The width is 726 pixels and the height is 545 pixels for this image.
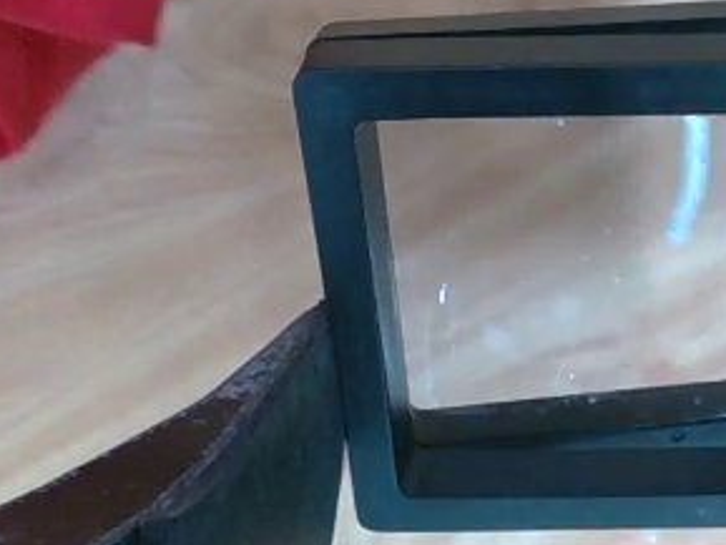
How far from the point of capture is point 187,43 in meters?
0.186

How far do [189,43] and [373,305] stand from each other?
68 mm

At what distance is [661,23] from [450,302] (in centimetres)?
8.4

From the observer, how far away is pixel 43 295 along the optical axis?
20.3 centimetres

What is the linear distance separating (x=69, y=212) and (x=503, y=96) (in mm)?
97

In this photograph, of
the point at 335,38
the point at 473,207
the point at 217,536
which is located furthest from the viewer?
the point at 473,207

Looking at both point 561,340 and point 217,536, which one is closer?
point 217,536

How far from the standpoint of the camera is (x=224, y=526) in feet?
0.307

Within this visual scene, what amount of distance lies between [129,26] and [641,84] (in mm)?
76

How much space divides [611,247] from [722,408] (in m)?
0.060

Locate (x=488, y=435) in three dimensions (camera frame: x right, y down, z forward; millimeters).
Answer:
(18, 23, 157)

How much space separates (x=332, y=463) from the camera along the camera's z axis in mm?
131

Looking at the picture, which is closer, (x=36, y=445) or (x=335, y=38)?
(x=335, y=38)

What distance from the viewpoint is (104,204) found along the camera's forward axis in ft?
0.646

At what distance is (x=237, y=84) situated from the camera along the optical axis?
0.620 feet

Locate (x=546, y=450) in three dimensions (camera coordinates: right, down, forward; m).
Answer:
(0.026, 0.025, 0.154)

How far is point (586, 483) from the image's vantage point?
0.490ft

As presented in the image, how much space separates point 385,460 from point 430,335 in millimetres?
60

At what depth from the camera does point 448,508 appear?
0.154 meters

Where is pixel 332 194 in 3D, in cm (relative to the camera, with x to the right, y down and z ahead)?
(-0.3, -0.9, 13.5)

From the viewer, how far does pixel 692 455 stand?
5.85 inches

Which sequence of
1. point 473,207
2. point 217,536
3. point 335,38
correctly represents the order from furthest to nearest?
point 473,207 > point 335,38 > point 217,536
